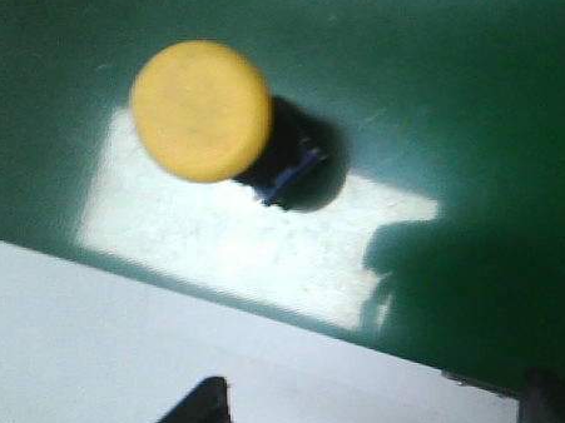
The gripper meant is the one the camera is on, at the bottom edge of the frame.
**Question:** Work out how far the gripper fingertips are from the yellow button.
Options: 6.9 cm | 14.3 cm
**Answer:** 6.9 cm

